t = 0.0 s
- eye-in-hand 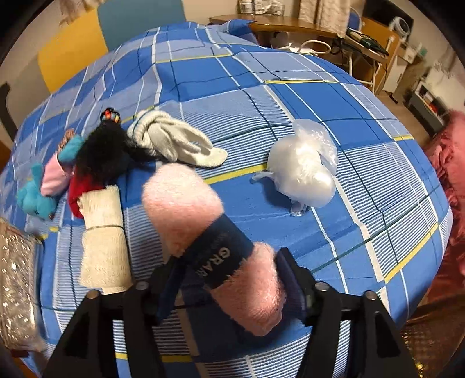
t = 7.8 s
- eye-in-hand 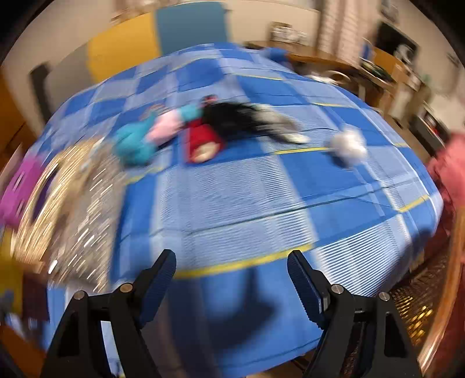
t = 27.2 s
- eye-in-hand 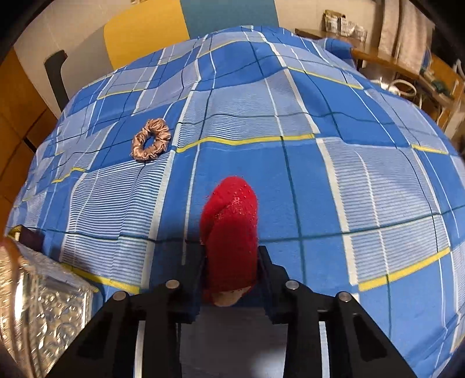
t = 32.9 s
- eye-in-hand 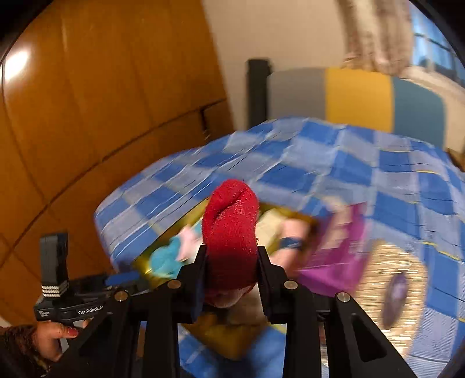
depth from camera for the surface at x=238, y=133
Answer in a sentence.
The surface at x=238, y=133 sits 844 millimetres from the camera.
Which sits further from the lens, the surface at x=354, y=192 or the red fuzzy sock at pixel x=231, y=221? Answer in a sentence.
Between the red fuzzy sock at pixel x=231, y=221 and the surface at x=354, y=192, the more distant from the lens is the surface at x=354, y=192.
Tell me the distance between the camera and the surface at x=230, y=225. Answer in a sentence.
Seen from the camera, the surface at x=230, y=225 lies at a depth of 110 millimetres.
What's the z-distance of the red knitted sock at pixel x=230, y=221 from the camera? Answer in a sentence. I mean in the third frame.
The camera sees the red knitted sock at pixel x=230, y=221 at a depth of 103 millimetres.
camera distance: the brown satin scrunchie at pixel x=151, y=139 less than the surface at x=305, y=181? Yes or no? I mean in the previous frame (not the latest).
No
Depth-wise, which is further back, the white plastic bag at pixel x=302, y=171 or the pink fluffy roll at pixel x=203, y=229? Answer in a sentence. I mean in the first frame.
Of the white plastic bag at pixel x=302, y=171 and the pink fluffy roll at pixel x=203, y=229, the camera is farther from the white plastic bag.
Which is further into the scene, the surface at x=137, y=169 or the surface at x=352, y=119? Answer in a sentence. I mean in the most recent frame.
Checking the surface at x=137, y=169 against the surface at x=352, y=119, the farther from the camera turns out to be the surface at x=137, y=169.
